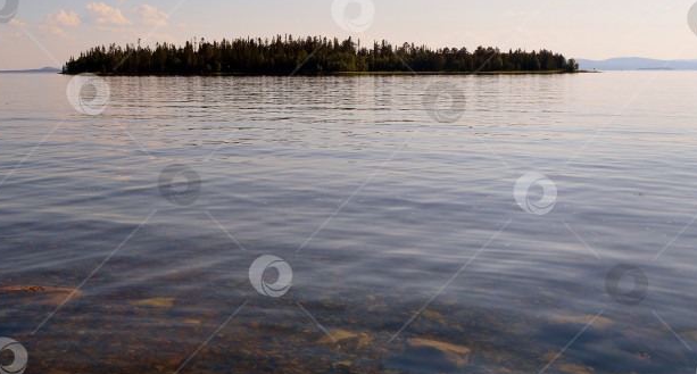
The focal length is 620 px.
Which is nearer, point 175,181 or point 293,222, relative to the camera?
point 293,222

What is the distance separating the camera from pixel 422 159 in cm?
2523

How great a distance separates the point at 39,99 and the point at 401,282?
260ft

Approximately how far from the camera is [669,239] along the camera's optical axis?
12803mm

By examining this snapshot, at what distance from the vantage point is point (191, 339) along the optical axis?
306 inches

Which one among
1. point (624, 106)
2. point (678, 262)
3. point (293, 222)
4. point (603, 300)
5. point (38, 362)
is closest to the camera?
point (38, 362)

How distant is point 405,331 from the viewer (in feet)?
26.6

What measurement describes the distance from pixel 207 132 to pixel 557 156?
20101mm

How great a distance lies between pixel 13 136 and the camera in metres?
32.6

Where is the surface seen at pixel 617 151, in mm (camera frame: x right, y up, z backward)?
(11880, 1544, -27634)

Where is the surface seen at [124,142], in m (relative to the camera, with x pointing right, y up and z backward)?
(-11.28, 2.23, -31.02)

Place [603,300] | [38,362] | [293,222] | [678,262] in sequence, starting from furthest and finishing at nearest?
[293,222] → [678,262] → [603,300] → [38,362]

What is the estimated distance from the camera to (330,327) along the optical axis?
26.8 feet

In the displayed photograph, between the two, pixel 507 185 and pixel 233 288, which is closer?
pixel 233 288

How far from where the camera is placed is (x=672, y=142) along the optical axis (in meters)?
30.9

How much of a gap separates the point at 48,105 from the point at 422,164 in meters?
54.6

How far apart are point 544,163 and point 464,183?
580 cm

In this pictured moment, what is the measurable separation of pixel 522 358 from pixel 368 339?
1.87 meters

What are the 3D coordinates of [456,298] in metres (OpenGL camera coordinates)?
(1.63, -1.69, -9.36)

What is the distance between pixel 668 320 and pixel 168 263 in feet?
26.3

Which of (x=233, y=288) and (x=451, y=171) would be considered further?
(x=451, y=171)

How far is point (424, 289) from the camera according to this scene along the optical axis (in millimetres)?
9755

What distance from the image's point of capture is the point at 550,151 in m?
27.5
